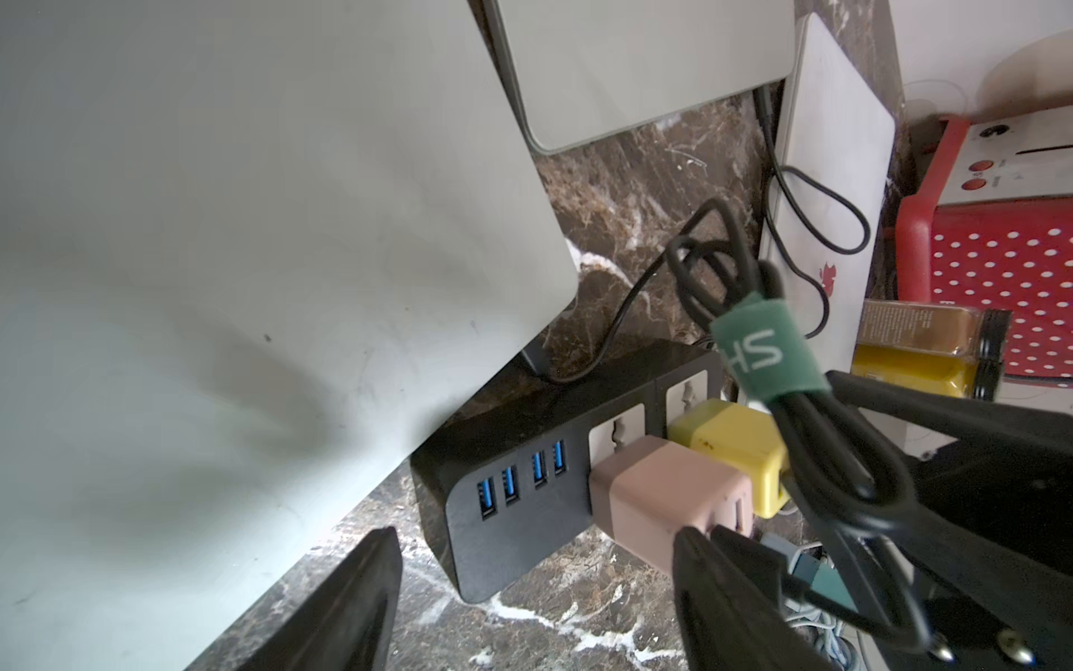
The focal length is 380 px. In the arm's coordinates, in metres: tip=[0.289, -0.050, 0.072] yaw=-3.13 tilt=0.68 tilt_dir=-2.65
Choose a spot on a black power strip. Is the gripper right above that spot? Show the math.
Black power strip: pixel (509, 524)
Where the gripper would land: (473, 487)
Error right in the picture ≈ 0.013 m
Error up in the picture ≈ -0.017 m
Picture right, in the arm's axes = (cos(yaw), sin(yaw)) = (cos(-3.13), sin(-3.13)) = (-1.000, -0.012)
Picture up, in the arm's axes = (-sin(yaw), cos(yaw)) = (0.012, -1.000)
Move = error right × picture right + error up × picture up = 0.013 × (-1.000, -0.012) + (-0.017) × (0.012, -1.000) = (-0.013, 0.017) m
Goal = tip + move = (0.289, -0.050) + (-0.013, 0.017) = (0.276, -0.033) m
Length of the move = √((-0.013)² + 0.017²) = 0.021 m
Lined up (within 0.02 m)? 0.021 ≥ 0.02, so no
